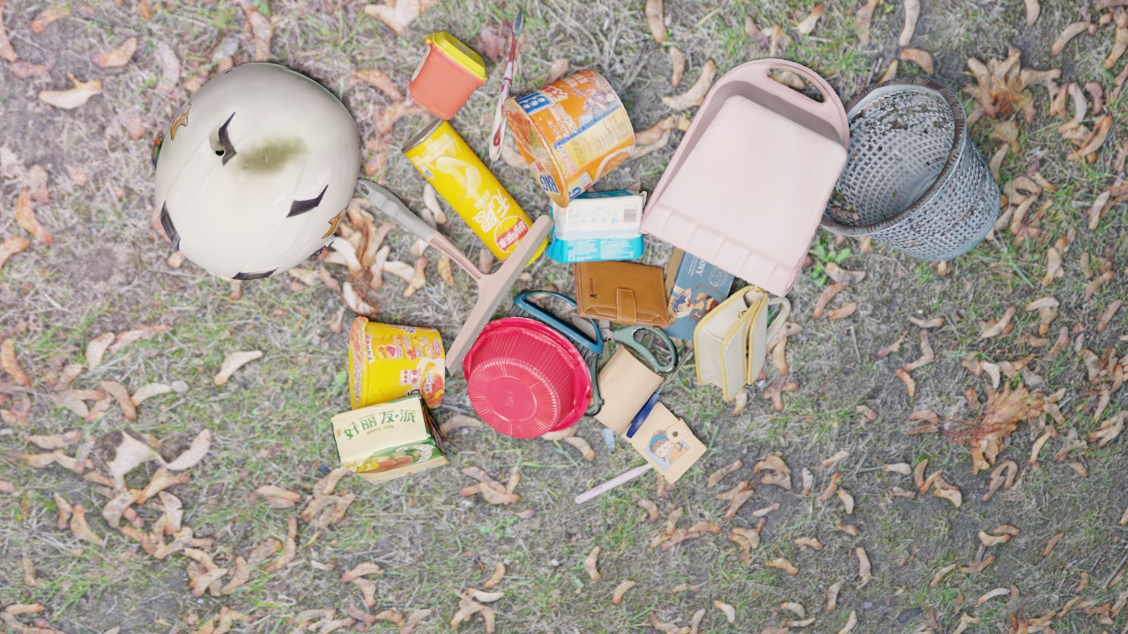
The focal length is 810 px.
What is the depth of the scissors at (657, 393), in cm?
119.3
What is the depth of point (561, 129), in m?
0.945
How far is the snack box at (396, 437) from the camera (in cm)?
107.1
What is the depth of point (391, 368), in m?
1.024
